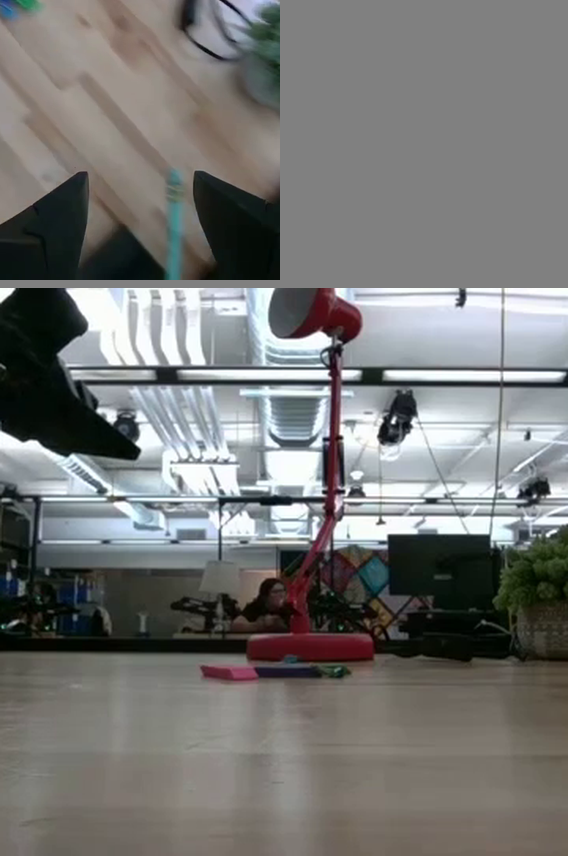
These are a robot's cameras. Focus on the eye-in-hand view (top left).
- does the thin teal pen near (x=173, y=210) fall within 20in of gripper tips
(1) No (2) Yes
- (2) Yes
